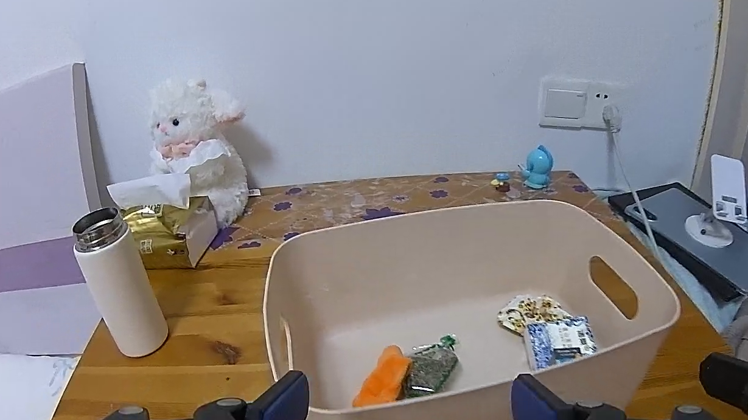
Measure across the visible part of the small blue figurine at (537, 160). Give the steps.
Real span ≈ 7.5 cm
Endpoints: (532, 188), (540, 144)
Span in the image = √((540 - 532)² + (188 - 144)²) = 45 px
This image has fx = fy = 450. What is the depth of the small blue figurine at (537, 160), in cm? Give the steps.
Depth = focal length · real span / span in the image = 450 · 7.5 / 45 = 75.0 cm
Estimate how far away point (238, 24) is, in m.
0.59
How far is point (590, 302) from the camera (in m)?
0.42
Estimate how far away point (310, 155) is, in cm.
73.5
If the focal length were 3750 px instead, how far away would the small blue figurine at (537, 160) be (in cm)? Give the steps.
Depth = focal length · real span / span in the image = 3750 · 7.5 / 45 = 625.0 cm
